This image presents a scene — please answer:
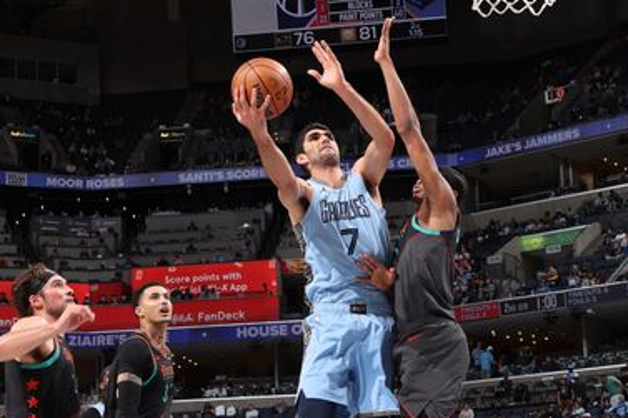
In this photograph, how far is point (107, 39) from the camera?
51848 millimetres

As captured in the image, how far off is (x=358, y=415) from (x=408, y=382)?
0.31 m

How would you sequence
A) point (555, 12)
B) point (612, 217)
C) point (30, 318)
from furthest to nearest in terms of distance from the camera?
point (555, 12) → point (612, 217) → point (30, 318)

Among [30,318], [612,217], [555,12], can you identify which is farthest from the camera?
[555,12]

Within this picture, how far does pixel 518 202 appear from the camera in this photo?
44.1m

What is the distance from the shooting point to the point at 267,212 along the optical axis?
47332 mm

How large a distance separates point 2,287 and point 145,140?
998cm

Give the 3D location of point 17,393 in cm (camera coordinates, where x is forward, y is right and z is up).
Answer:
(610, -147, -92)

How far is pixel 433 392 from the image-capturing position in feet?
20.4

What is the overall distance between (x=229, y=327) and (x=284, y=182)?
35.7 metres

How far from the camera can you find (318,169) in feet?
21.2

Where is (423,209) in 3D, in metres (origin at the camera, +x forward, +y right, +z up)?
(6.42, 0.57, 0.00)

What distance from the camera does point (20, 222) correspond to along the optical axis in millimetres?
47302

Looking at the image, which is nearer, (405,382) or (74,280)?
(405,382)

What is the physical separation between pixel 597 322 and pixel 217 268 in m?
13.2

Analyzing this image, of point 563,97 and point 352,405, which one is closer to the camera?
point 352,405

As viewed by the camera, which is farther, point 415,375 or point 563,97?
point 563,97

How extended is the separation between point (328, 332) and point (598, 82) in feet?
130

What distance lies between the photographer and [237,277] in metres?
42.6

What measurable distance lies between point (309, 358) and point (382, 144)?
1168 millimetres

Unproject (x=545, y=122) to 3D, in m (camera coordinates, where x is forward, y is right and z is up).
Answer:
(44.92, 8.43, 3.14)

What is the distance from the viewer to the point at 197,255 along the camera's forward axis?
45247 mm

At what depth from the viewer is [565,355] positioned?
42.0m
